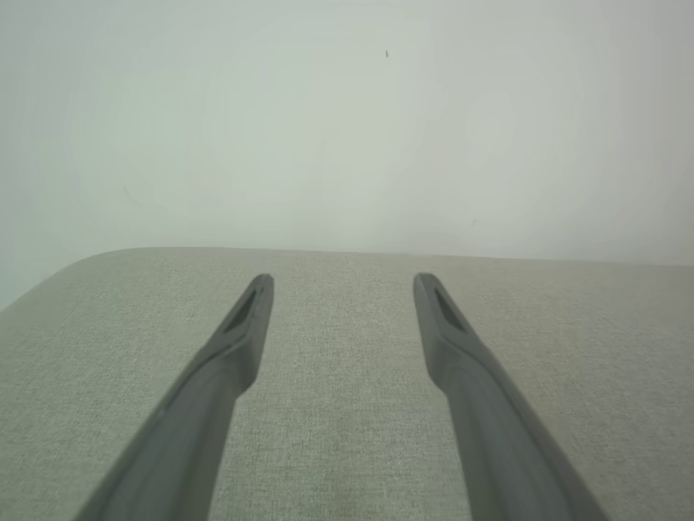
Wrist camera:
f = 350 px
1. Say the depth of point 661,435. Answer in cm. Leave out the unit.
22.4
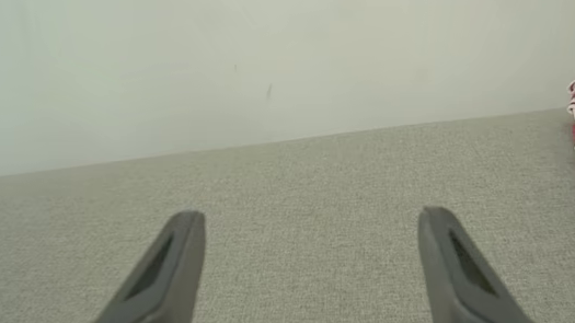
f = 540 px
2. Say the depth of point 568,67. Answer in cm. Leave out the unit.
59.7
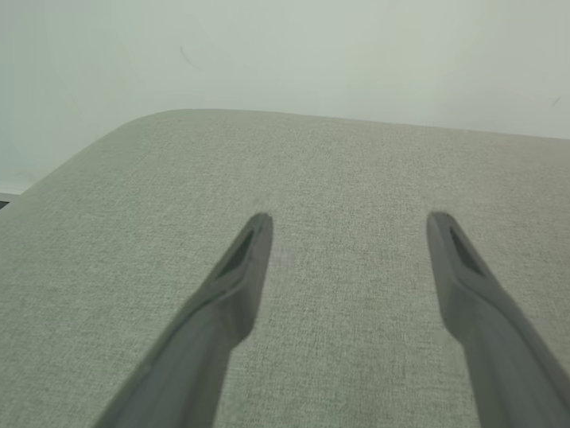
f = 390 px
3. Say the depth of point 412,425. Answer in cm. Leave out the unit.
17.1
